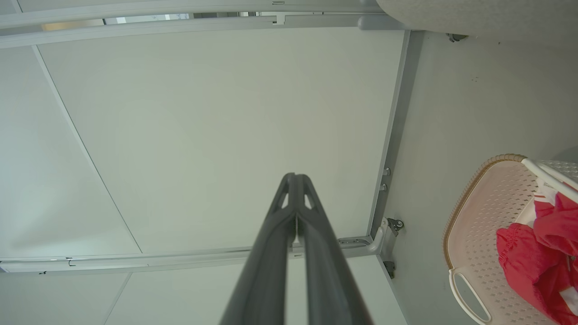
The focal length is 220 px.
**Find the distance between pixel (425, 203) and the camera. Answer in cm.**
78.2 cm

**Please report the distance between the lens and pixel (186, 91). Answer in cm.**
76.2 cm

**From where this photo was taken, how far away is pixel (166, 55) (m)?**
0.705 m

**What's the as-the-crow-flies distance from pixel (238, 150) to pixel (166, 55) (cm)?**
40.1 cm

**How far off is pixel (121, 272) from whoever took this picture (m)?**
1.030 m

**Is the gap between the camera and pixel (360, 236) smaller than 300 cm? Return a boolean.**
true

